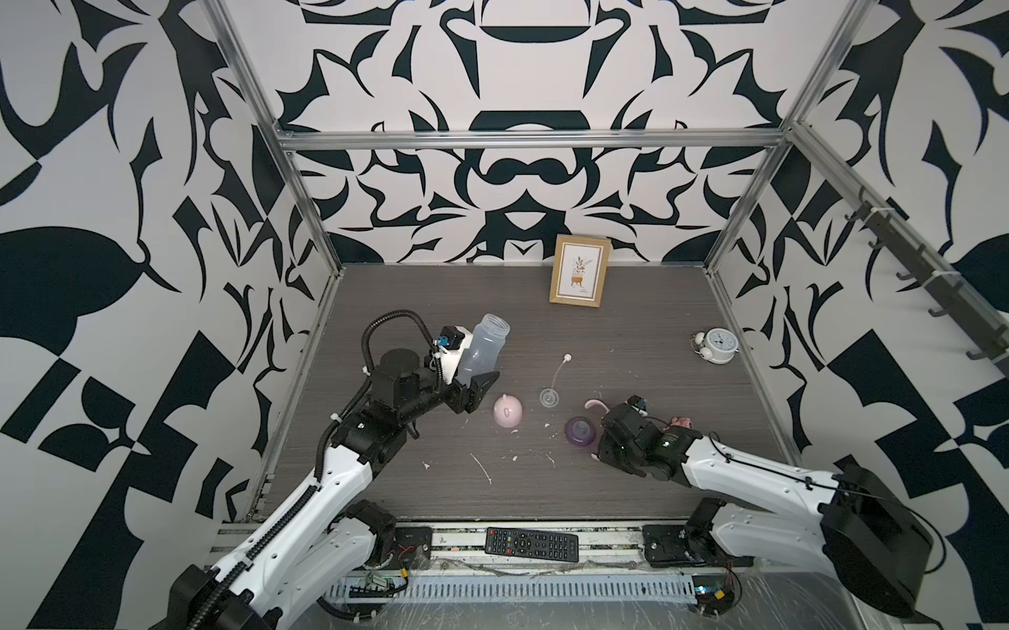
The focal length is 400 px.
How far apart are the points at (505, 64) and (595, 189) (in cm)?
39.2
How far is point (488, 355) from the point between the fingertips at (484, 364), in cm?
5.4
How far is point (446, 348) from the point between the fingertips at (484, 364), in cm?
13.7
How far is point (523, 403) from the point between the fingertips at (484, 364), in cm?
22.6
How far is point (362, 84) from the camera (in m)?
0.861
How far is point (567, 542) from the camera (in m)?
0.746
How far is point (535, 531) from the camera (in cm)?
78.9
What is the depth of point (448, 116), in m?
0.915
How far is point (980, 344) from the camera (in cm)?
54.5
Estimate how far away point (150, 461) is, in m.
0.622
